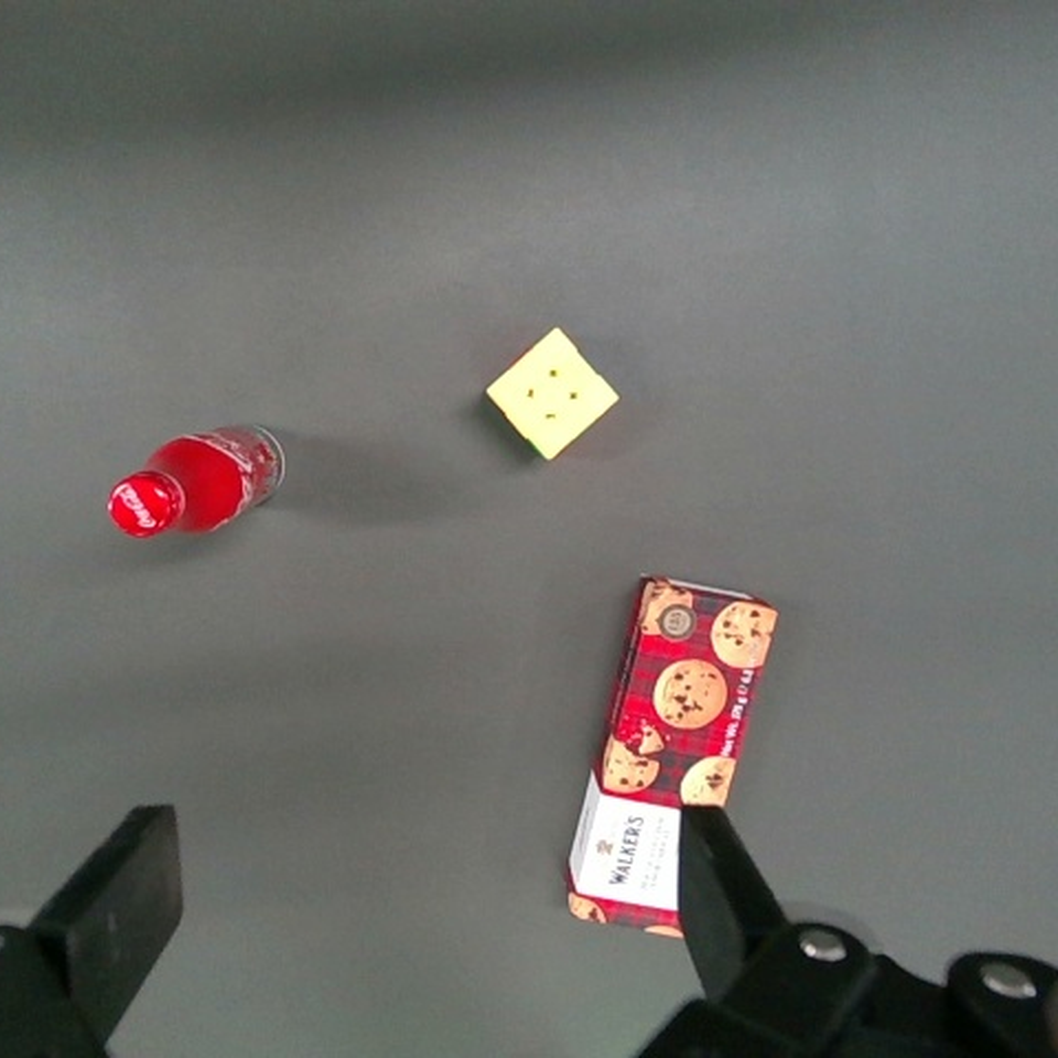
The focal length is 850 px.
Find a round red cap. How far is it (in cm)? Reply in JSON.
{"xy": [144, 503], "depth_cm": 37.5}
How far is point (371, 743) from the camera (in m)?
0.59
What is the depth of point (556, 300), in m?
0.54
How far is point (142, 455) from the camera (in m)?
0.55
